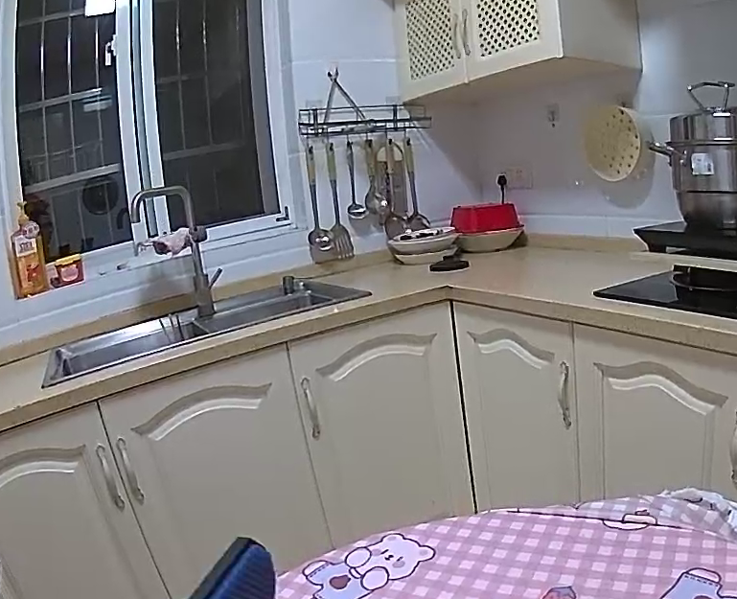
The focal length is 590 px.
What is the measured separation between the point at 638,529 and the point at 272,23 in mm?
1838

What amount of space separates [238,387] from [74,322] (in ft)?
2.299

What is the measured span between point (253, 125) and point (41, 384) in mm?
1078

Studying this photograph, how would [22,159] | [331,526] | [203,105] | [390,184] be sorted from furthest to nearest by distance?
[390,184]
[203,105]
[22,159]
[331,526]

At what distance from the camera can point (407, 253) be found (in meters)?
1.894

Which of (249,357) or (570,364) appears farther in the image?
(249,357)

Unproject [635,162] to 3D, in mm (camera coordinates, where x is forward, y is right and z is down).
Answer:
(1484, 714, -396)

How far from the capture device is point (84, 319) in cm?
159.6

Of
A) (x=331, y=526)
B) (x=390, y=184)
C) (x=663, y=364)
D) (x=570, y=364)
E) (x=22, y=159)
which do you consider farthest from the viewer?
(x=390, y=184)

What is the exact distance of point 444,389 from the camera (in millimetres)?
1479

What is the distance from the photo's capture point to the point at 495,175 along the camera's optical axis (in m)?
2.082

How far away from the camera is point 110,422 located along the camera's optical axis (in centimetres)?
110.8

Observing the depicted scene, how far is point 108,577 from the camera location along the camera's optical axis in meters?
1.110

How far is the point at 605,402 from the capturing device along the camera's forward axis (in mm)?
1059

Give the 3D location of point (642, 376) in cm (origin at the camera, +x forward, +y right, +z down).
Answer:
(96.8, 48.6, 13.2)

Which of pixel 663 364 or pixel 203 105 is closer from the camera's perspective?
pixel 663 364

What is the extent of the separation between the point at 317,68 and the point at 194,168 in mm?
503

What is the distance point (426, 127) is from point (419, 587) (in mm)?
1779

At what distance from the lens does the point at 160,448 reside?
1159mm

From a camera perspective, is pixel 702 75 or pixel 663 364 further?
pixel 702 75

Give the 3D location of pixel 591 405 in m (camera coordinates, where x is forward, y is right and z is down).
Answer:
(1.091, 0.436, 0.207)

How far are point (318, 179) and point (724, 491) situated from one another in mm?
1489

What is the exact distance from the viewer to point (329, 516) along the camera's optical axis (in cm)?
135.6
